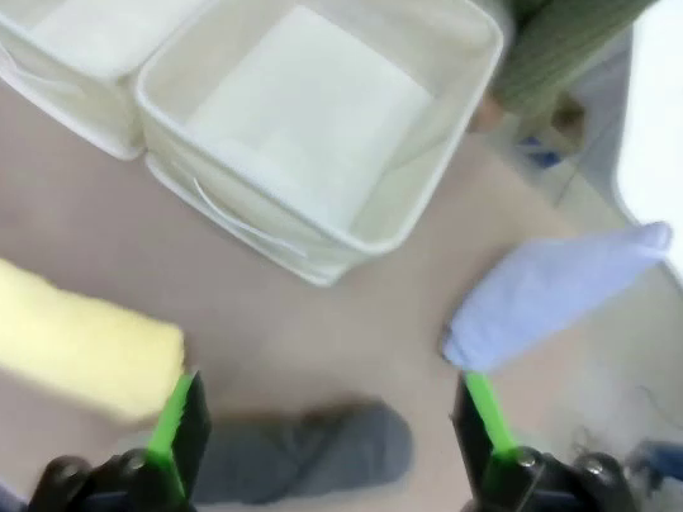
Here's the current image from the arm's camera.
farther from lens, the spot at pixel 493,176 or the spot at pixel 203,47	The spot at pixel 493,176
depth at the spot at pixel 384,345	45.4 cm
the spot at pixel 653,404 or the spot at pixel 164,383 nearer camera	The spot at pixel 164,383
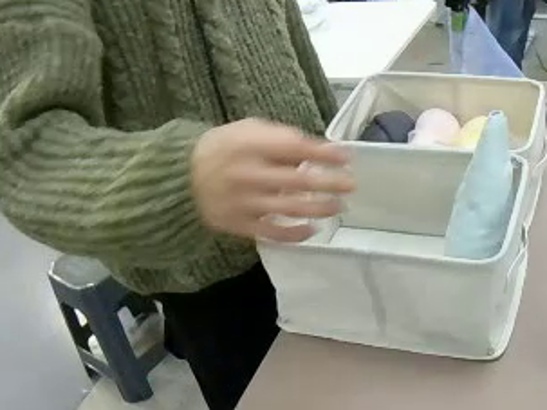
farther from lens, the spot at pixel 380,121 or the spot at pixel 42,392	The spot at pixel 42,392
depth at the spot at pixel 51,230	53.8 cm
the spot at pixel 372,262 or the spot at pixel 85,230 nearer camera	The spot at pixel 85,230
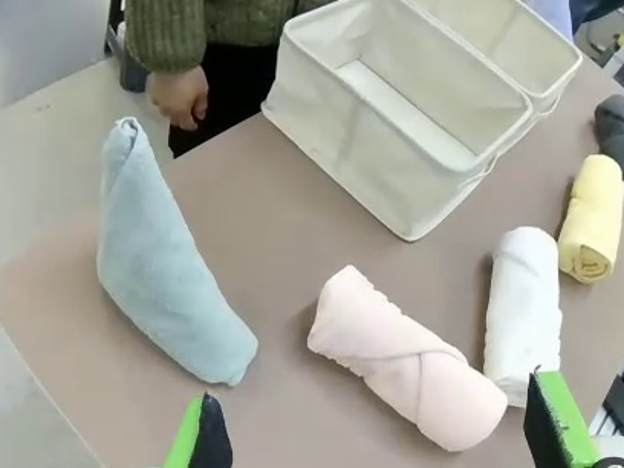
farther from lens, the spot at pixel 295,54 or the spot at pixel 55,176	The spot at pixel 55,176
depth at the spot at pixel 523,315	61.3 cm
